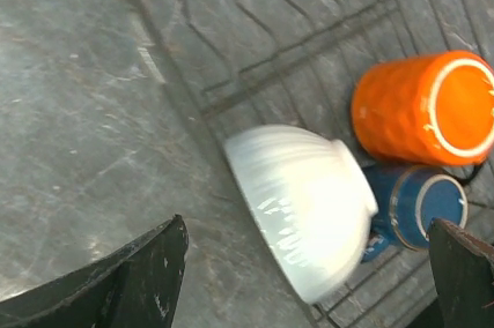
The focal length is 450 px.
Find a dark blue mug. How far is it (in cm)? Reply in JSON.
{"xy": [415, 194], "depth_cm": 31.5}
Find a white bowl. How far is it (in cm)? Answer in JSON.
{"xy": [303, 185], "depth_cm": 24.5}
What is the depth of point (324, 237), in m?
0.248
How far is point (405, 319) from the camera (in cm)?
44.4
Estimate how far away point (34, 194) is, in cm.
28.9
